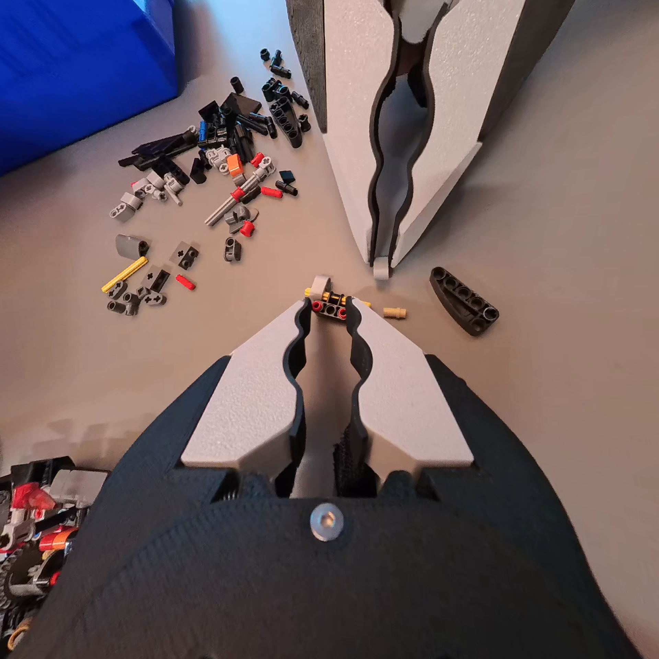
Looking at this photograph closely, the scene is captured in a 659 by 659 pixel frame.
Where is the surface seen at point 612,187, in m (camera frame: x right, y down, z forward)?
(0.145, -0.072, 0.141)

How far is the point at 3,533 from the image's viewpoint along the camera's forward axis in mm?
116

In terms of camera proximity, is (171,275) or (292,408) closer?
(292,408)

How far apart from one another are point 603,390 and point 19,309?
386 mm

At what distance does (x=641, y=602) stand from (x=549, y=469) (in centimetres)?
5.1

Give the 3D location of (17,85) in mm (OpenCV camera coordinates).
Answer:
(-232, -181, 205)

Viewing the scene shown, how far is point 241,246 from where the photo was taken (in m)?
0.186

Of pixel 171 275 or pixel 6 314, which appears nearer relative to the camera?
pixel 171 275

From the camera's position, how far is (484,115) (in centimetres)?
10.2

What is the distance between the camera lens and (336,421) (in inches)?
5.76

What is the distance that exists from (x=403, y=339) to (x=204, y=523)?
7.8 centimetres

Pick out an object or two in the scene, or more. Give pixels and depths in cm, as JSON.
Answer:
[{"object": "small assembly", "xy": [330, 303], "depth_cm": 15.7}, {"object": "box", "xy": [71, 71], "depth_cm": 20.4}, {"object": "table", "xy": [534, 231], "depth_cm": 14.5}, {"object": "short pin", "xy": [394, 312], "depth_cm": 14.7}, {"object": "tapered beam", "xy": [463, 301], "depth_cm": 13.7}]

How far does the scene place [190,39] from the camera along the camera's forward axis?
252mm

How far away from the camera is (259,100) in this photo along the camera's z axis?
0.704 feet

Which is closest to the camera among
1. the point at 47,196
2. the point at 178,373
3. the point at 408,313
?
the point at 408,313

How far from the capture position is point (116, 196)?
22.7 cm

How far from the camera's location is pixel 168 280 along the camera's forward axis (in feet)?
0.637

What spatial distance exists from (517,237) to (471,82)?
0.261 ft
